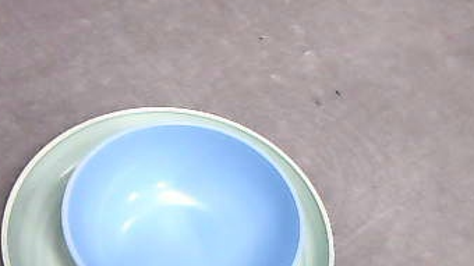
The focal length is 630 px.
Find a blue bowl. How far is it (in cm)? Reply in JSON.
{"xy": [181, 219], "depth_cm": 41.9}
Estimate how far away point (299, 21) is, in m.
0.571
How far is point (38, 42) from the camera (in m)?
0.475
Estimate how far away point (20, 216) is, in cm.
37.7
